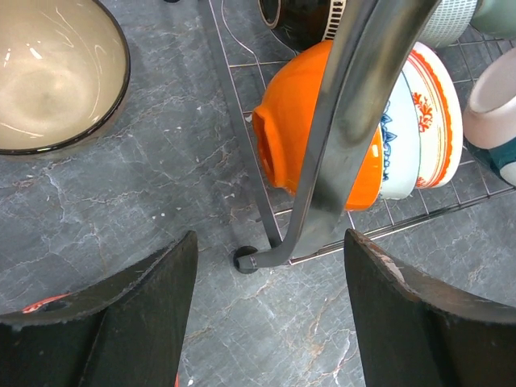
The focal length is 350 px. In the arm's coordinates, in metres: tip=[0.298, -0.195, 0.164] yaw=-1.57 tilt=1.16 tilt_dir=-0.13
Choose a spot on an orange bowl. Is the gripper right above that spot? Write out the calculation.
Orange bowl: at (284, 113)
Going straight down, the gripper lands at: (221, 261)
Error right in the image ~ 0.019 m
Error up in the image ~ 0.079 m
Image right, in the arm's axes = (cos(yaw), sin(yaw)) = (cos(-1.57), sin(-1.57)) = (0.001, -1.000)
Image up, in the arm's axes = (-sin(yaw), cos(yaw)) = (1.000, 0.001)
Move = error right * image right + error up * image up = 0.019 * (0.001, -1.000) + 0.079 * (1.000, 0.001) = (0.079, -0.019) m
Target = tip + move = (0.298, -0.195) + (0.079, -0.019) = (0.377, -0.214) m
Length of the move = sqrt(0.079**2 + (-0.019)**2) = 0.081 m
Lined up (within 0.02 m)? 0.081 >= 0.02, so no
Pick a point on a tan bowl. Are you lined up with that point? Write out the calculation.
Tan bowl: at (30, 60)
Going straight down, the gripper lands at: (221, 261)
Error right in the image ~ -0.153 m
Error up in the image ~ 0.147 m
Image right, in the arm's axes = (cos(yaw), sin(yaw)) = (cos(-1.57), sin(-1.57)) = (0.001, -1.000)
Image up, in the arm's axes = (-sin(yaw), cos(yaw)) = (1.000, 0.001)
Move = error right * image right + error up * image up = -0.153 * (0.001, -1.000) + 0.147 * (1.000, 0.001) = (0.147, 0.153) m
Target = tip + move = (0.298, -0.195) + (0.147, 0.153) = (0.445, -0.042) m
Length of the move = sqrt(0.147**2 + 0.153**2) = 0.212 m
Lined up (within 0.02 m)? 0.212 >= 0.02, so no
